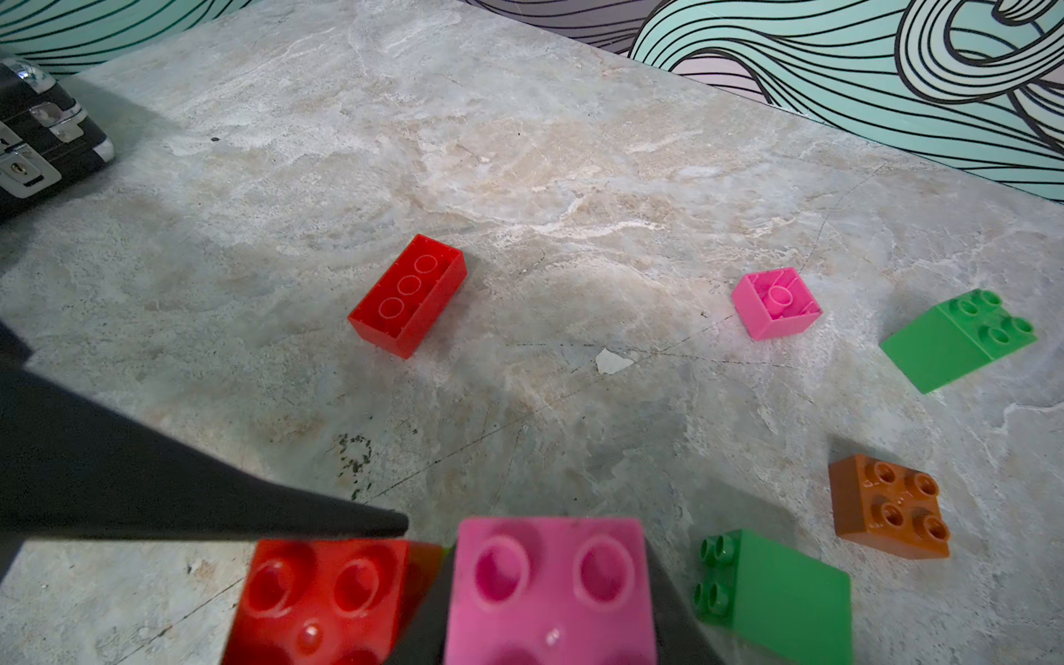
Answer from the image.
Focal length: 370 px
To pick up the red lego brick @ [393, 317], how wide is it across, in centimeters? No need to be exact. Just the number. 4
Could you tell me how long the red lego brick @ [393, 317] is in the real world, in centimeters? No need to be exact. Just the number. 7
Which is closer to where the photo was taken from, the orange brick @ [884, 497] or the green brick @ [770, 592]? green brick
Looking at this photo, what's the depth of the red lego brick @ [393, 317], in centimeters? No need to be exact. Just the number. 20
